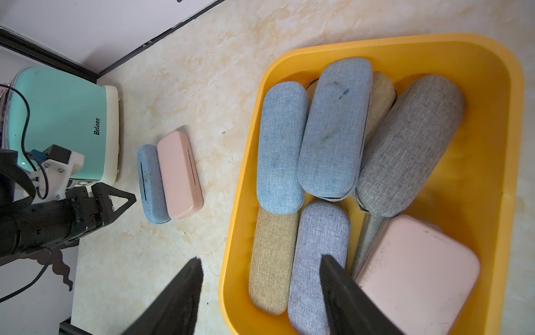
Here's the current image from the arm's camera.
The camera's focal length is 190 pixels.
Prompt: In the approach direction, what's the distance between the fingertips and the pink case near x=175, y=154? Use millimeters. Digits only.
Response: 290

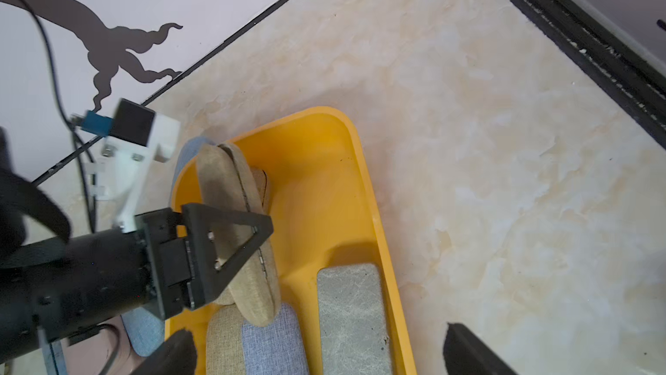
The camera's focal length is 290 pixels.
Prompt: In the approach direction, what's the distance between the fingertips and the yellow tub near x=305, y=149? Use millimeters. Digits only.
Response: 303

